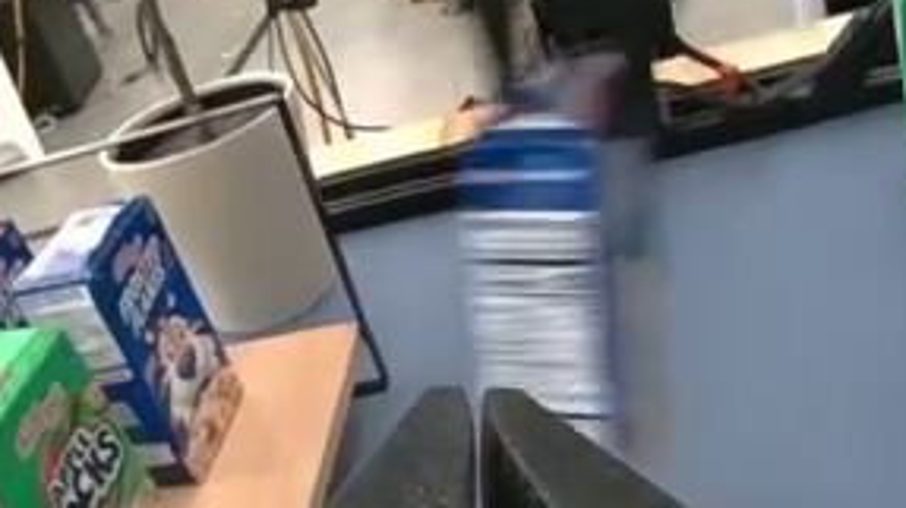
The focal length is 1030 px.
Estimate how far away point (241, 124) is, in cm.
62.9
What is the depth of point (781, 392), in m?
0.470
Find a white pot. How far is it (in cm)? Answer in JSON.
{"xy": [228, 190], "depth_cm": 60.6}
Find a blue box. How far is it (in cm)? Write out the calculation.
Position in the image: (102, 288)
Opposite edges: (66, 218), (197, 480)
Size in pixels = sqrt((197 - 66)^2 + (480 - 218)^2) = 293 px
Actual size ≈ 13.5 cm
Distance = focal length * actual size / size in pixels = 1030 * 13.5 / 293 = 47.5 cm
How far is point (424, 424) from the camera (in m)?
0.095
